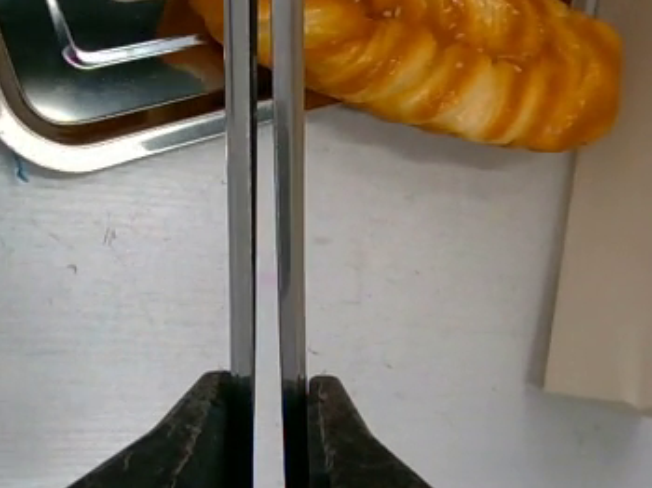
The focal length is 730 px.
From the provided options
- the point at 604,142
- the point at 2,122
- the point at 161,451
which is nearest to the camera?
the point at 161,451

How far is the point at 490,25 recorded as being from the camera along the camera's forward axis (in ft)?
1.187

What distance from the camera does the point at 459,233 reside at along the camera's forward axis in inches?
15.96

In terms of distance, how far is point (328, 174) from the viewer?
0.361 meters

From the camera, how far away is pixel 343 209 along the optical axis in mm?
365

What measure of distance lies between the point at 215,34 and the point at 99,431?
173 millimetres

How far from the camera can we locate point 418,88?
329 mm

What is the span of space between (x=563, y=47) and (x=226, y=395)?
0.311 metres

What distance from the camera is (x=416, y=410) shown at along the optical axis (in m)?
0.387

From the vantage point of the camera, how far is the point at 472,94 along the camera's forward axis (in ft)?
1.119

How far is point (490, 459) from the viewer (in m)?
0.415

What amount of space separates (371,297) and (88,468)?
0.523ft

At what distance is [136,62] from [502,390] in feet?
0.872

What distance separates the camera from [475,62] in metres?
0.346

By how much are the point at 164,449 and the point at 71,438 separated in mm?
214

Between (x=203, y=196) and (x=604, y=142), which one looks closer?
(x=203, y=196)

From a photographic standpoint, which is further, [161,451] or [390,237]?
[390,237]

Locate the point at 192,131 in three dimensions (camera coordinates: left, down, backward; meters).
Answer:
(0.057, -0.048, -0.315)

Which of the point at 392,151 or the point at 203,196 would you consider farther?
the point at 392,151

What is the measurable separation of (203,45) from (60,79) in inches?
2.58

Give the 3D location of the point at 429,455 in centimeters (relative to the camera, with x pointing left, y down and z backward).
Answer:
(-5.6, 11.5, -39.1)

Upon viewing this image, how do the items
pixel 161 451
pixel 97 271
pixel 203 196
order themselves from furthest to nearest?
pixel 203 196, pixel 97 271, pixel 161 451

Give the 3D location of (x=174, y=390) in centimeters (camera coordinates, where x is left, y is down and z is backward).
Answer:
(6.7, 6.4, -31.5)
